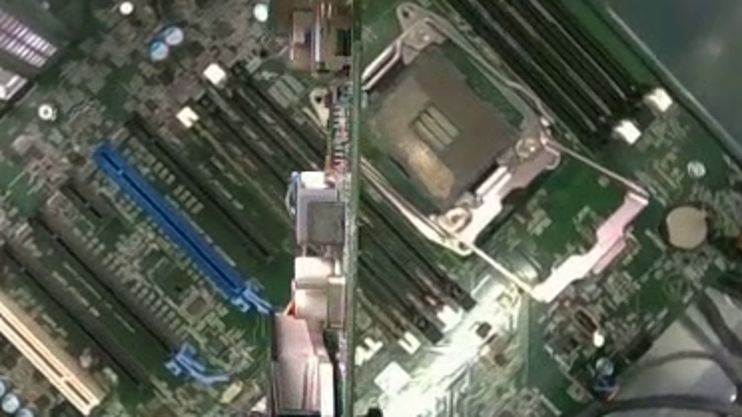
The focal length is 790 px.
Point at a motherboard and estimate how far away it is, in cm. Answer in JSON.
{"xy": [549, 208], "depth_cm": 36.0}
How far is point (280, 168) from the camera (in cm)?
35.6
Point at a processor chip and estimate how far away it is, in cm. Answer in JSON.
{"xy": [443, 136], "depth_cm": 35.9}
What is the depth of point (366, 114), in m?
0.36
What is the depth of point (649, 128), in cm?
36.0
